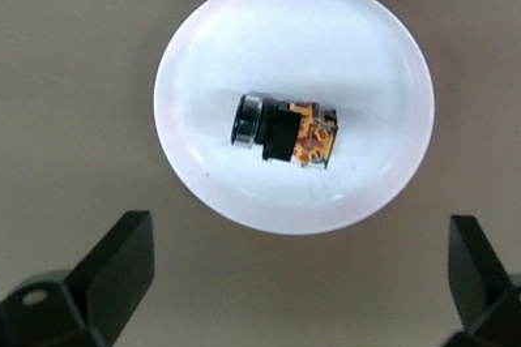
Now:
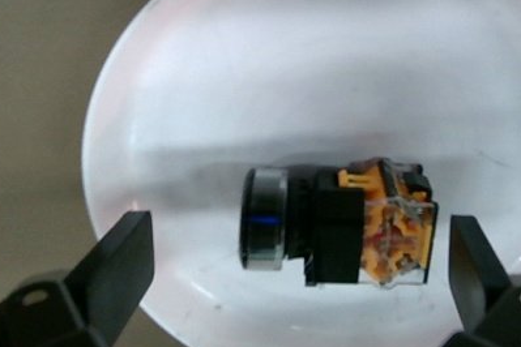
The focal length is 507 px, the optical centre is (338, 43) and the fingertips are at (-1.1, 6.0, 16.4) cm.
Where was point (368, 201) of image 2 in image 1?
[303, 119]
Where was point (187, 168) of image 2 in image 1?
[207, 90]
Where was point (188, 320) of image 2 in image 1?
[191, 175]
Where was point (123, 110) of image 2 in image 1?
[181, 51]
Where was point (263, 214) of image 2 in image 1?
[247, 118]
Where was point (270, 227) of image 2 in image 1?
[249, 126]
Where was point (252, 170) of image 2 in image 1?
[244, 95]
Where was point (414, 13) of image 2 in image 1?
[345, 27]
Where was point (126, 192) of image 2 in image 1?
[172, 97]
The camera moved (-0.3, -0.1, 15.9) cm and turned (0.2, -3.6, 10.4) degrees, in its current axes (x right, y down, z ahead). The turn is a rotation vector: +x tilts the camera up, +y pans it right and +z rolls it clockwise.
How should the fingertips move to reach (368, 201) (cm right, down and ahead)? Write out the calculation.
Same point in image 1: (303, 119)
Lens distortion: small
With the camera's turn undone = (303, 119) rotated by (-0.2, 3.6, -10.4) degrees = (349, 123)
Parallax in y = 123 − 201 = -78 px
Pixels from centre = 123 − 43 = 80 px
Depth = (focal length × move down − pixels from centre × move ahead) / parallax = (507 × (-0.1) − 80 × 15.9) / (-78) = (-50.7 − 1272) / (-78) = -1322.7 / (-78) = 17.0 cm
Right of the camera = (x − centre x) × depth / focal length = (368 − 338) × 17.0 / 507 = 1.0 cm
Down from the camera = (y − centre y) × depth / focal length = (201 − 43) × 17.0 / 507 = 5.3 cm
Offset = (right, down, depth) − fingertips = (1.0, 5.3, 17.0) − (-1.1, 6.0, 16.4) = (2.1, -0.7, 0.6) cm
Between the fingers? maybe
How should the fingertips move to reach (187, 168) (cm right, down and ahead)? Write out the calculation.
Same point in image 1: (207, 90)
Lens distortion: small
With the camera's turn undone = (207, 90) rotated by (-0.2, 3.6, -10.4) degrees = (251, 111)
Parallax in x = 251 − 187 = 64 px
Pixels from centre = 251 − 338 = -87 px
Depth = (focal length × move right − pixels from centre × move ahead) / parallax = (507 × (-0.3) − (-87) × 15.9) / 64 = (-152.1 − (-1383.3)) / 64 = 1231.2 / 64 = 19.2 cm
Right of the camera = (x − centre x) × depth / focal length = (187 − 338) × 19.2 / 507 = -5.7 cm
Down from the camera = (y − centre y) × depth / focal length = (168 − 43) × 19.2 / 507 = 4.7 cm
Offset = (right, down, depth) − fingertips = (-5.7, 4.7, 19.2) − (-1.1, 6.0, 16.4) = (-4.6, -1.3, 2.8) cm
Between the fingers? no
